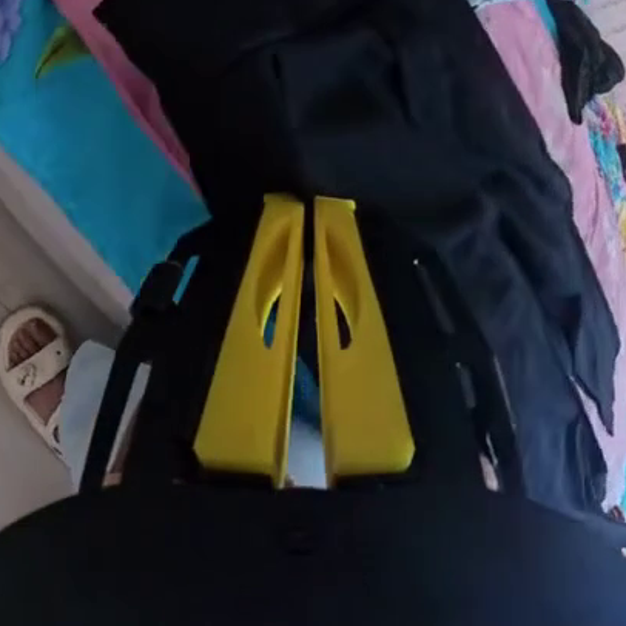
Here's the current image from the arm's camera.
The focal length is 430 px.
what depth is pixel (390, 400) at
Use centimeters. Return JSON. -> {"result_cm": 7.6}
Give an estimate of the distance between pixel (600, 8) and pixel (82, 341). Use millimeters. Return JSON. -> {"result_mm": 2478}
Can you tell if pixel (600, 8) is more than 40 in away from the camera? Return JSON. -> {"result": true}
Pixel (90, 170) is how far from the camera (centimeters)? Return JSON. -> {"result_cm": 23.5}
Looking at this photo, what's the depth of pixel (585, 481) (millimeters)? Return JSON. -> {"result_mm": 695}
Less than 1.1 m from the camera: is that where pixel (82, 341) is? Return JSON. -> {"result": true}
